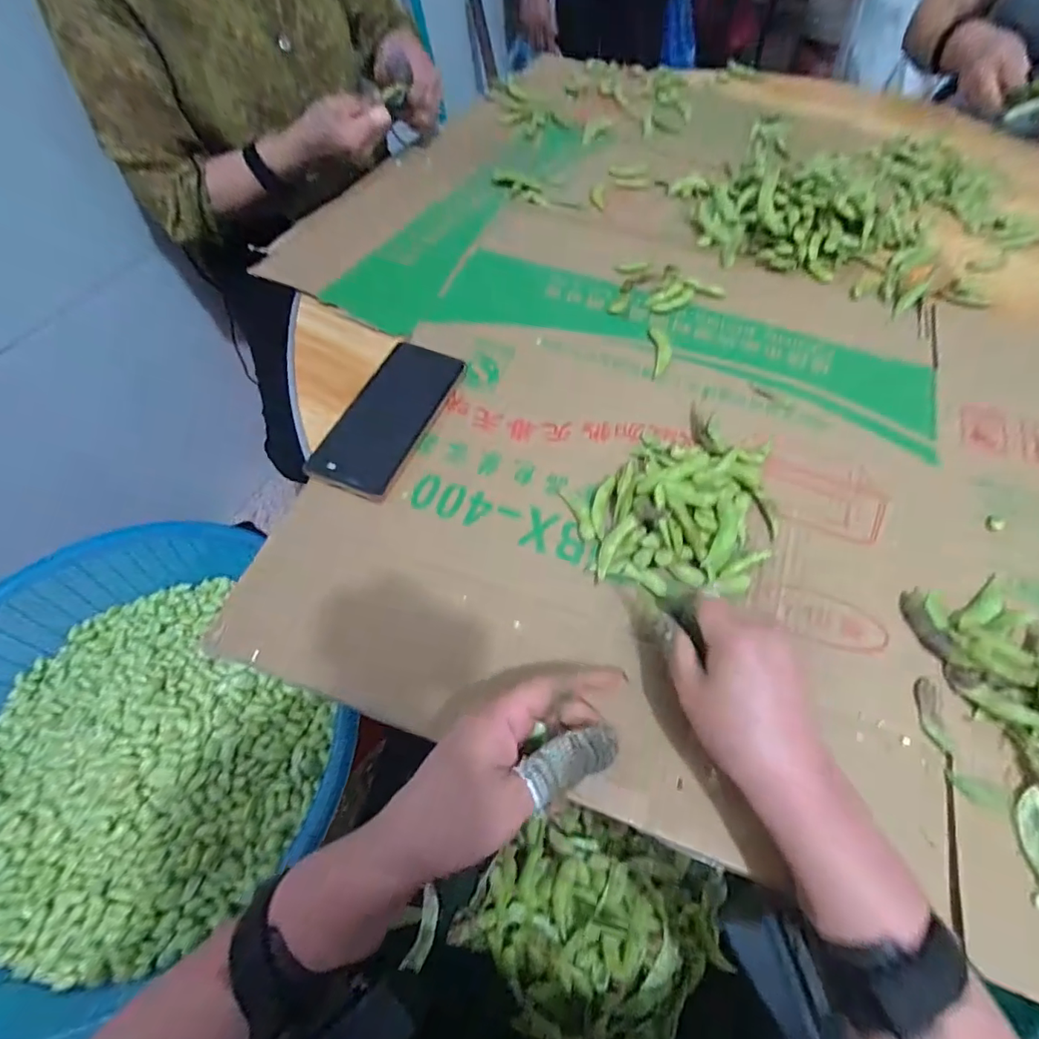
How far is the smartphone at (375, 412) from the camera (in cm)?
47.4
